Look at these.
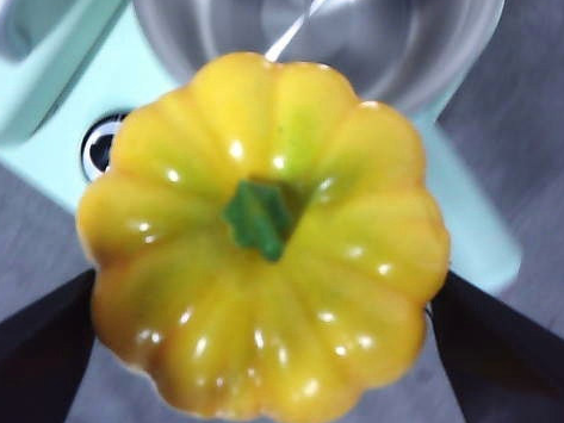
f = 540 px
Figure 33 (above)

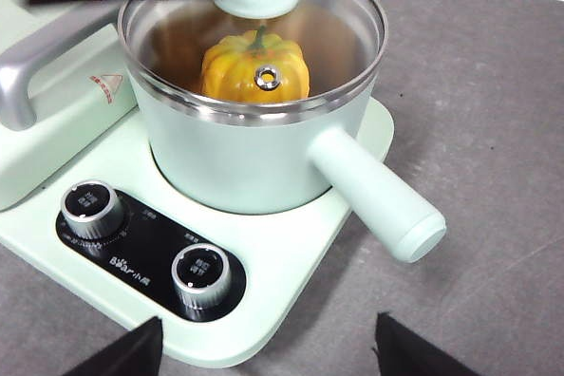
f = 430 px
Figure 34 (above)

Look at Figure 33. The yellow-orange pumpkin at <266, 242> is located 3.8 centimeters from the end effector's fingertips.
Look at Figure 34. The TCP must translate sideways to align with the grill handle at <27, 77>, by 14.8 centimeters to the left.
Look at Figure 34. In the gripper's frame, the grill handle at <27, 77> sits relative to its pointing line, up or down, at 6.2 centimeters up.
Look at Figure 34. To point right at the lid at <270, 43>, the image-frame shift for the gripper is up.
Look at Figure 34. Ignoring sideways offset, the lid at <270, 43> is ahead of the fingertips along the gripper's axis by 23.3 centimeters.
